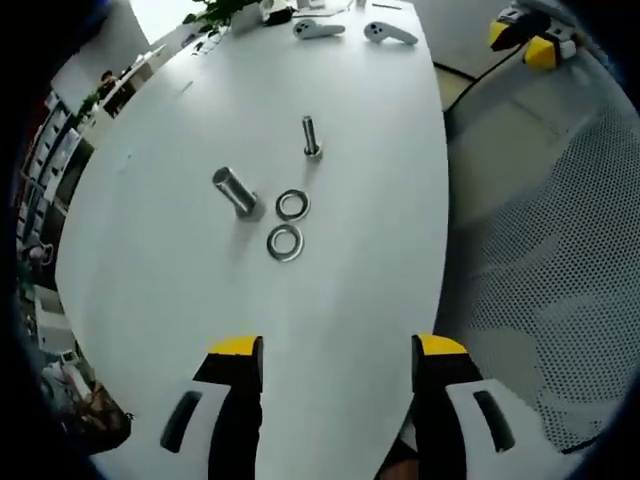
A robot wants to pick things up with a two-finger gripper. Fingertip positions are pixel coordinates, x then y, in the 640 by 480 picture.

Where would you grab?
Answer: [[284, 143], [338, 138]]

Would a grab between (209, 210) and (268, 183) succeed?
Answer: Yes

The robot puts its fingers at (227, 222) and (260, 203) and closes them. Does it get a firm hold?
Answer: No

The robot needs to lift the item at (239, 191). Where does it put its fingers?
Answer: [[220, 206], [252, 178]]

